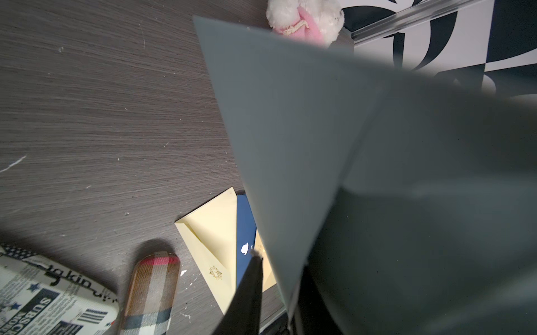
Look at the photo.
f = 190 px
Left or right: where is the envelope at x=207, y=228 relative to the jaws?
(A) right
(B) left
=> (B)
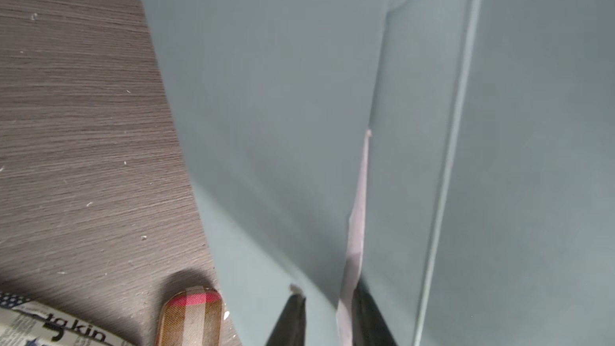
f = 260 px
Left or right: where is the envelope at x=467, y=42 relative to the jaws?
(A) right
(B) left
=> (A)
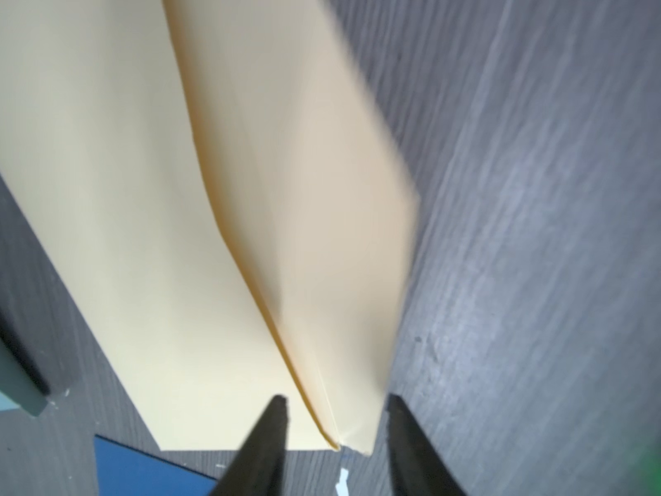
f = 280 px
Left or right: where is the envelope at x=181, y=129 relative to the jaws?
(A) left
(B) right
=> (A)
